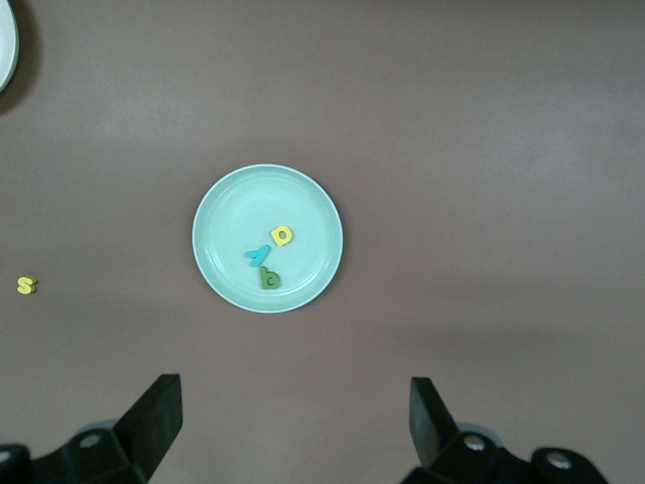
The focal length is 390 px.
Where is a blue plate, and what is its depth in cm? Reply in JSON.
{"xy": [258, 199], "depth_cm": 52.5}
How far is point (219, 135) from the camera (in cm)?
51.9
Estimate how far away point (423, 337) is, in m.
0.560
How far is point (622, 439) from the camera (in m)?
0.582
